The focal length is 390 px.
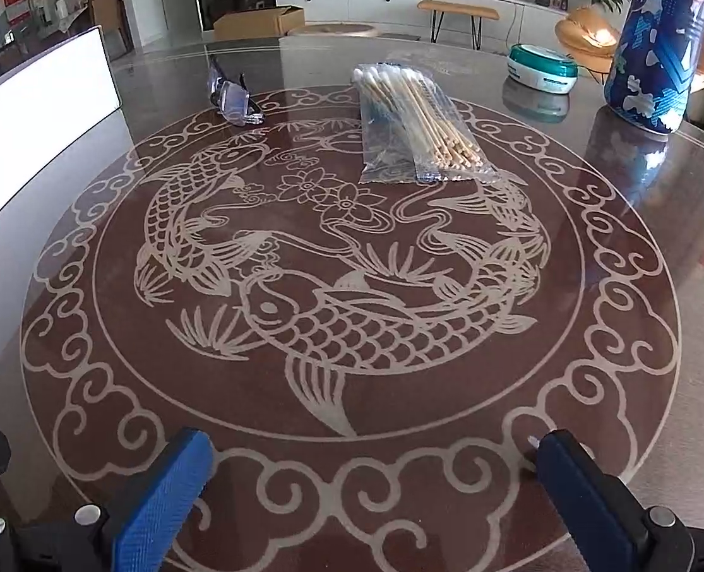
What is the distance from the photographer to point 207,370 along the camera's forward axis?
0.429 feet

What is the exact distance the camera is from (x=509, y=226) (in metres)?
0.175

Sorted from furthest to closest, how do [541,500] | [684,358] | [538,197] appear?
[538,197] > [684,358] > [541,500]

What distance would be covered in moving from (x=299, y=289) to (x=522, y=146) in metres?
0.180

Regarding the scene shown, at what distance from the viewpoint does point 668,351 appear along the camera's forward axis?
0.124 m

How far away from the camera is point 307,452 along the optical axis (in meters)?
0.110

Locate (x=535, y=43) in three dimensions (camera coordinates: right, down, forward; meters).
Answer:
(1.159, -1.625, 1.982)

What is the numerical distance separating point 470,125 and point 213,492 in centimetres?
26.0

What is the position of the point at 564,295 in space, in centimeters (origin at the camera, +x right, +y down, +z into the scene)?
(8.9, 0.2, 14.6)

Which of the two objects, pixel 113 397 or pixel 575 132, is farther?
pixel 575 132

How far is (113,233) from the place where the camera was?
188mm

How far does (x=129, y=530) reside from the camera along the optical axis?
0.193 feet

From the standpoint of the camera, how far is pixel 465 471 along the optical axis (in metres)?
0.104

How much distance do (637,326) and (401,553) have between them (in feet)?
0.434

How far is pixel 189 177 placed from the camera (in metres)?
0.216

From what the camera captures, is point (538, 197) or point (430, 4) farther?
point (430, 4)

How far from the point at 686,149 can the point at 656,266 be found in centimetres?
24.0
